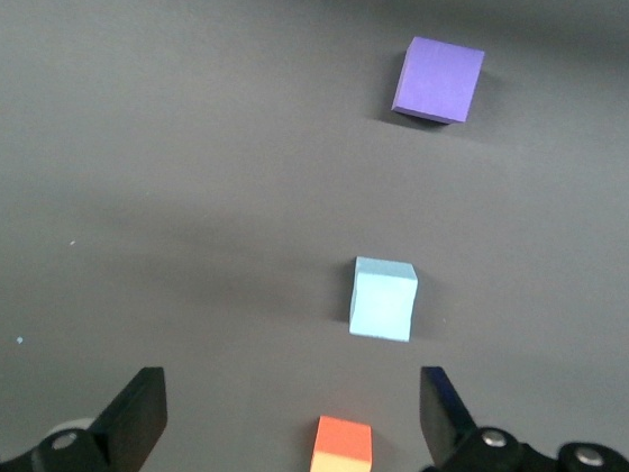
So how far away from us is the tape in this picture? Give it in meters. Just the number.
Tape not found.

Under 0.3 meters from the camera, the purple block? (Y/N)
N.

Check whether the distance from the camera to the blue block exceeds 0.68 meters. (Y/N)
N.

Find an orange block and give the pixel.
[342, 455]

